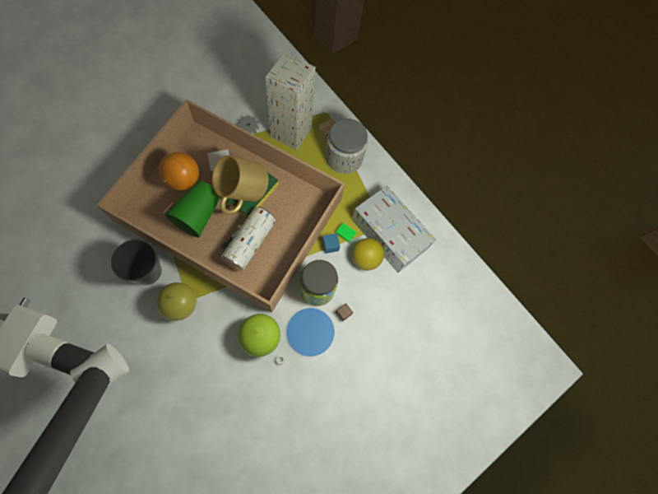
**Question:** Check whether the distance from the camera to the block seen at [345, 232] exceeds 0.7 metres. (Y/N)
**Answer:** Y.

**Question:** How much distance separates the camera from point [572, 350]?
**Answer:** ~1.773 metres.

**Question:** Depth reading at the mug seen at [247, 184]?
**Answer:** ~0.862 metres.

